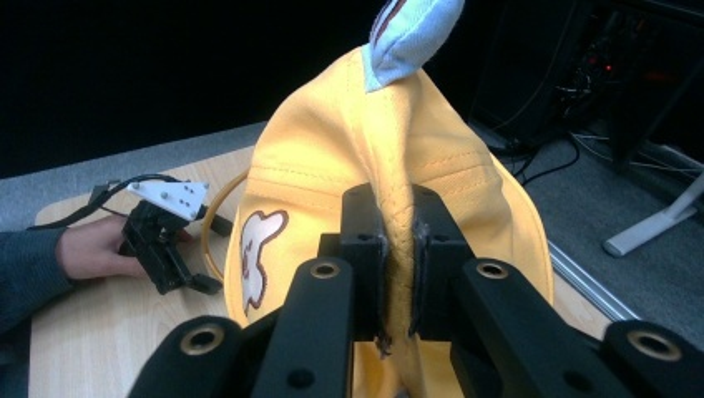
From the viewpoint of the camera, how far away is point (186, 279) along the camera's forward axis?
40.6 centimetres

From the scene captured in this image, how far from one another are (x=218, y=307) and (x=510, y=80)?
138.1cm

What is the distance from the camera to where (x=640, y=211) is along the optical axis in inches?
57.79

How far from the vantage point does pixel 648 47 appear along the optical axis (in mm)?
1544

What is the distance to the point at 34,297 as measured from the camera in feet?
1.25

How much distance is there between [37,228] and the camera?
0.48 metres

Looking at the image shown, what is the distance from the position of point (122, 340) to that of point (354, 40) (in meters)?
1.49

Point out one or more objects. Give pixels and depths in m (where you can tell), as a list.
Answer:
- hat (391, 166): 0.095 m
- pale blue ear (414, 33)

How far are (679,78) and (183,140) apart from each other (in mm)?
1859

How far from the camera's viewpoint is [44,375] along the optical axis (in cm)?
37.1

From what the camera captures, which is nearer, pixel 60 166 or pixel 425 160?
pixel 425 160

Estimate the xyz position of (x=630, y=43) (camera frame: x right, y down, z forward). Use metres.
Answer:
(1.246, -0.692, 1.600)

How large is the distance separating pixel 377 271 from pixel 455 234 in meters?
0.02

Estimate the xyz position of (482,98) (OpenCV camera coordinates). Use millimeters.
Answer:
(571, -436, 1569)

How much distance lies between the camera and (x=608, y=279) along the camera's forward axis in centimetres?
122.4

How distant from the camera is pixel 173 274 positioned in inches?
15.81

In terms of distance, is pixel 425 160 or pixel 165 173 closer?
pixel 425 160

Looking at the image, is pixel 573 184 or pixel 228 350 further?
pixel 573 184
